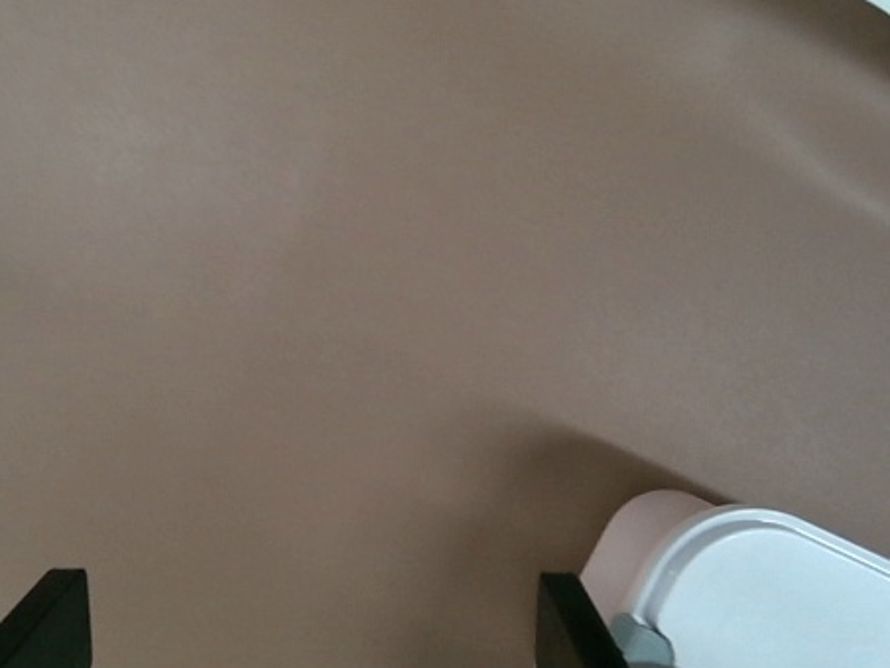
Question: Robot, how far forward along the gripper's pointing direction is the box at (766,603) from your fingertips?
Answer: 0.233 m

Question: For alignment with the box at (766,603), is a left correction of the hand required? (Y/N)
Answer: N

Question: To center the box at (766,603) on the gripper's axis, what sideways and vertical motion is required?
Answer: right: 0.227 m, down: 0.107 m

